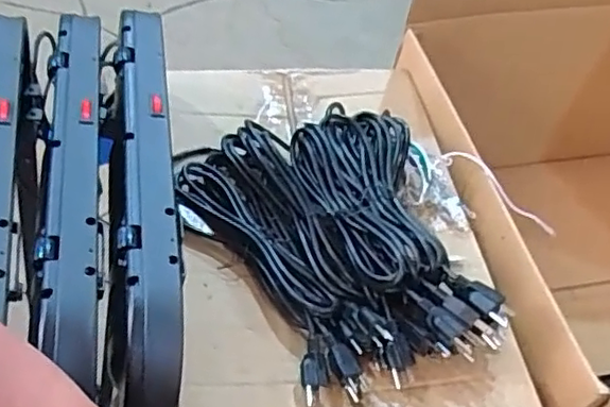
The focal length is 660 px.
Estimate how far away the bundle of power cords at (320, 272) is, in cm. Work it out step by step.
Endpoints: (248, 120), (398, 386)
True size ≈ 32.4 cm
Apparent size = sqrt((398 - 248)^2 + (386 - 120)^2) = 305 px
Depth = focal length * true size / apparent size = 660 * 32.4 / 305 = 70.1 cm
